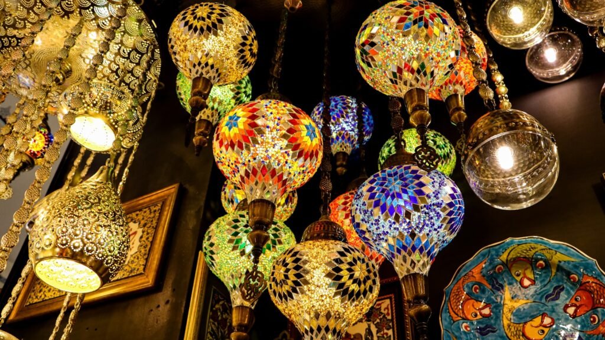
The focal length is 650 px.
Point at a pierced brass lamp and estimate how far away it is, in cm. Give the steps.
Pixel: (81, 236)
Edges: (57, 288), (110, 168)
Apparent span = √((110 - 57)² + (288 - 168)²) = 131 px
Real span ≈ 22.9 cm
Depth = focal length × real span / apparent span = 650 × 22.9 / 131 = 113.6 cm
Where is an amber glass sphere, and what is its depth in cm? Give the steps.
Pixel: (510, 159)
Edges: (493, 111), (529, 206)
Apparent span = √((529 - 493)² + (206 - 111)²) = 102 px
Real span ≈ 14.3 cm
Depth = focal length × real span / apparent span = 650 × 14.3 / 102 = 91.1 cm
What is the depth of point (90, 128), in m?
1.399
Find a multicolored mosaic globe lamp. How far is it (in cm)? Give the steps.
Pixel: (267, 157)
Edges: (250, 298), (272, 99)
Apparent span = √((272 - 250)² + (298 - 99)²) = 200 px
Real span ≈ 30.0 cm
Depth = focal length × real span / apparent span = 650 × 30.0 / 200 = 97.5 cm
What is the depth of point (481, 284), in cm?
122.2
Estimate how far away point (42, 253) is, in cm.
110.3
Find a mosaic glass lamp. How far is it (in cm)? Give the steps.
Pixel: (408, 225)
Edges: (401, 165), (422, 337)
Apparent span = √((422 - 401)² + (337 - 165)²) = 173 px
Real span ≈ 24.5 cm
Depth = focal length × real span / apparent span = 650 × 24.5 / 173 = 92.1 cm
